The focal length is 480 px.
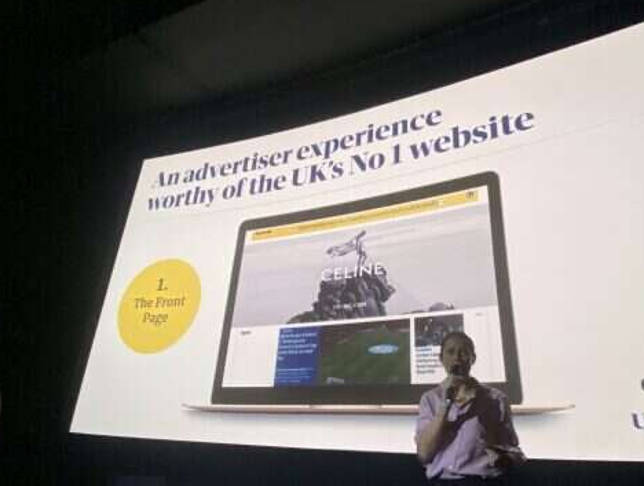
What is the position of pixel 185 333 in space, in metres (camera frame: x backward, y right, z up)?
(-3.01, -0.82, -0.56)

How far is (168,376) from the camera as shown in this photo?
9.62 feet

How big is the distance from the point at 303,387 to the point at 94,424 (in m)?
1.52

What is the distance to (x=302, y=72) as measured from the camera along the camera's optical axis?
388 centimetres

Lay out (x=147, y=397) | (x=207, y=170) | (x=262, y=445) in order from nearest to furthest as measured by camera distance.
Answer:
(x=262, y=445) → (x=147, y=397) → (x=207, y=170)

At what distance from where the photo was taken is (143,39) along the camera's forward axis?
12.3 feet

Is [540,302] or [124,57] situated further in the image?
[124,57]

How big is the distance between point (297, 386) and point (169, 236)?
1576mm

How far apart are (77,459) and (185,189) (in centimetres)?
232

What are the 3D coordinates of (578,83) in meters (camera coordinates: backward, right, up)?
(-2.36, 1.28, 0.79)

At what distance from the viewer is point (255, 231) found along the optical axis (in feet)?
10.0

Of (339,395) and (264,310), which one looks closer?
(339,395)

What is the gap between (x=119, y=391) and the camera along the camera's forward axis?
3.09 meters

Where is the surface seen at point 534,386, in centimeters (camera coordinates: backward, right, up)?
(-190, 89, -60)

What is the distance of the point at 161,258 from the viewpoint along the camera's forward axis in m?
3.40

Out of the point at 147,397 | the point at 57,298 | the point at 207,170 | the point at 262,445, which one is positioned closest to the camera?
the point at 262,445

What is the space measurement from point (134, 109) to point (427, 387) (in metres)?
3.67

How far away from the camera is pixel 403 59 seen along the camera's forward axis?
11.5 feet

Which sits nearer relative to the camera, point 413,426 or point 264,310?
point 413,426

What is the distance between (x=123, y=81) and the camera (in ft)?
13.7

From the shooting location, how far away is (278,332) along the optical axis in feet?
8.59

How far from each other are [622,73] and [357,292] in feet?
5.46

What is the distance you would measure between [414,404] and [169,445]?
217 cm
